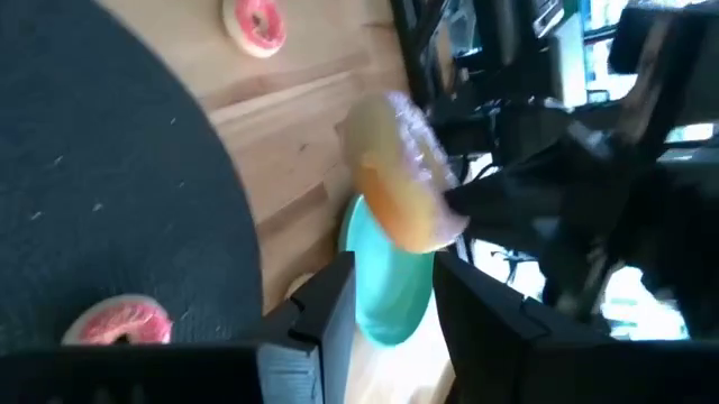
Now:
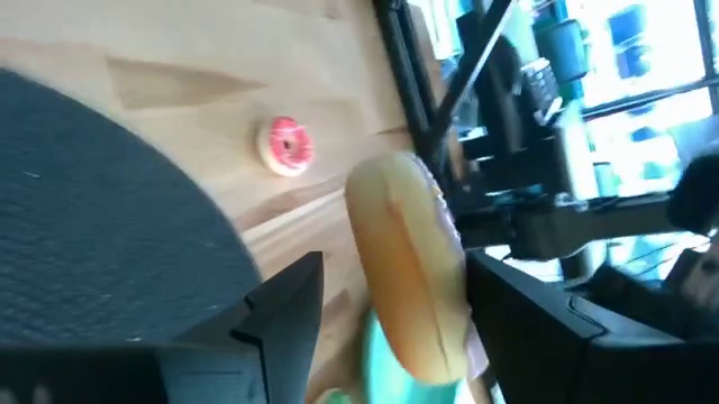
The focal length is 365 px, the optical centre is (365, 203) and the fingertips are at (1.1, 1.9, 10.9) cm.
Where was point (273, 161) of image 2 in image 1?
[241, 37]
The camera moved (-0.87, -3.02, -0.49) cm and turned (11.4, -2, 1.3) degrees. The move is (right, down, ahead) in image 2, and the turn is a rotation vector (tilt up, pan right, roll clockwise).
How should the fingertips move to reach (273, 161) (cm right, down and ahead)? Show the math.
Same point in image 1: (241, 37)
Lens distortion: small
With the camera's turn undone = (241, 37) rotated by (-11.4, 2, -1.3) degrees = (260, 122)
Disparity in y = 122 − 161 = -39 px
Pixels from centre = 122 − 203 = -81 px
Depth = (focal length × move down − pixels from centre × move ahead) ÷ disparity = (365 × (-3.02) − (-81) × (-0.49)) ÷ (-39) = (-1102.3 − 39.69) ÷ (-39) = -1141.99 ÷ (-39) = 29.3 cm
Right of the camera = (x − centre x) × depth ÷ focal length = (273 − 365) × 29.3 ÷ 365 = -7.4 cm
Down from the camera = (y − centre y) × depth ÷ focal length = (161 − 203) × 29.3 ÷ 365 = -3.4 cm
From the fingertips = (right, down, depth) − fingertips = (-7.4, -3.4, 29.3) − (1.1, 1.9, 10.9) = (-8.5, -5.3, 18.4) cm
Would closing now pinch that exact spot? no
